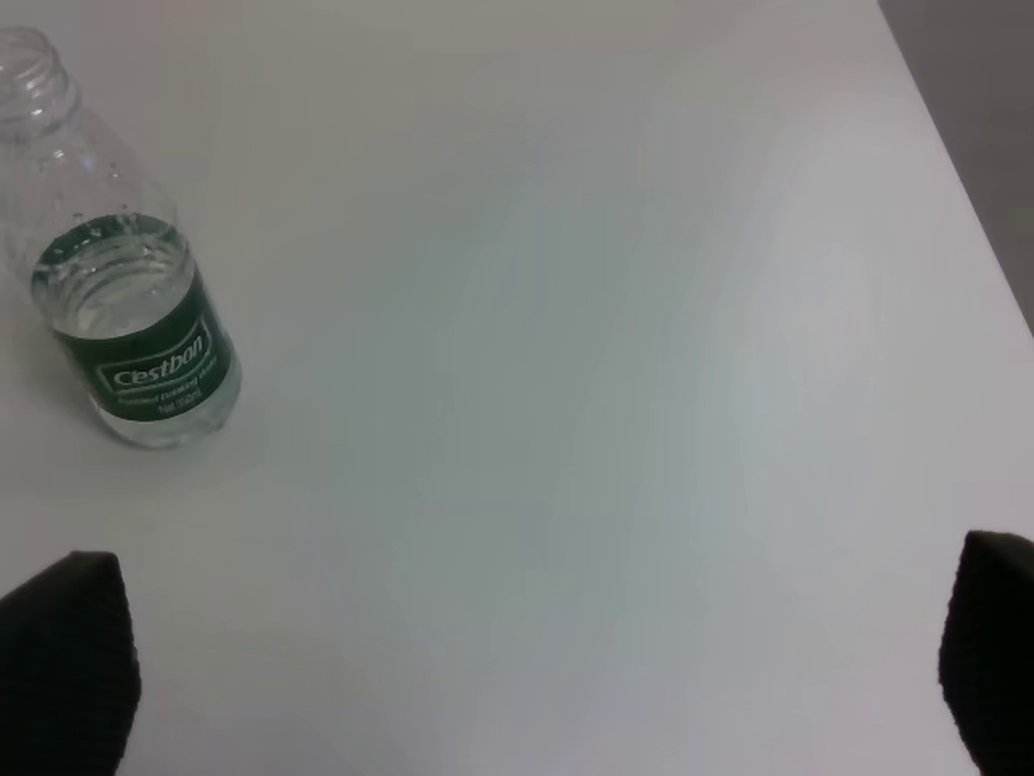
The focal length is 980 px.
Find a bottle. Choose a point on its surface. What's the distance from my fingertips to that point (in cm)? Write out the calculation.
Where the fingertips would meet: at (540, 633), depth ≈ 12.0 cm
Bottle: at (94, 243), depth ≈ 33.2 cm
Ahead = object depth − fingertip depth = 33.2 − 12.0 = 21.2 cm
Right of the fingertips ≈ -14.5 cm
Down from the fingertips ≈ -7.8 cm
Total distance = √(ahead² + right² + down²) = √(21.2² + (-14.5)² + (-7.8)²) = 26.8 cm
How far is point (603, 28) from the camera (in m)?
0.609
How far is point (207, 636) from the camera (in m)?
0.374
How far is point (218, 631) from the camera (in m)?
0.375
